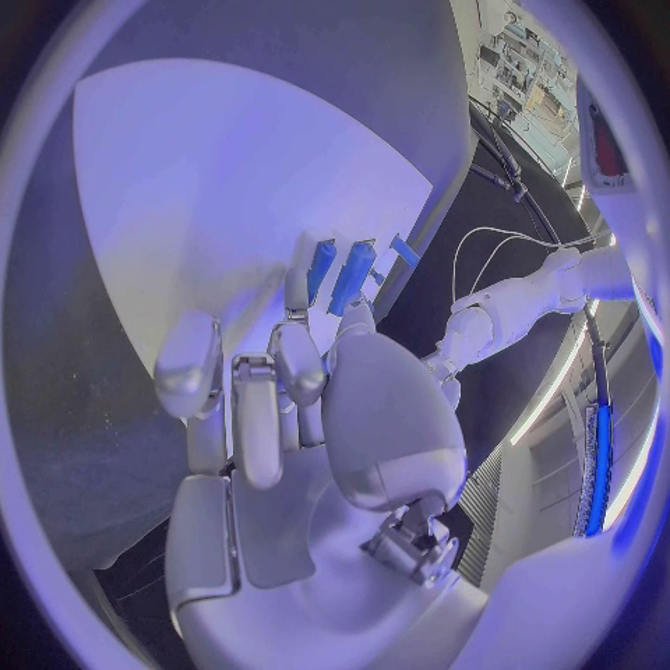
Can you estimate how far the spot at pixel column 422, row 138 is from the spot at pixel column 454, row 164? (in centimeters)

Roughly 25.4 cm

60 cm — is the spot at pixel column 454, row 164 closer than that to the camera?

Yes

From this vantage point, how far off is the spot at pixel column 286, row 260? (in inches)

Roughly 4.8 in

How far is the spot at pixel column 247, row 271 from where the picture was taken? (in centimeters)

Roughly 10.1 cm

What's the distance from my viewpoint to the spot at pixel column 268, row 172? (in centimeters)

Roughly 7.3 cm

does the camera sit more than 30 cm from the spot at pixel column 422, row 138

No

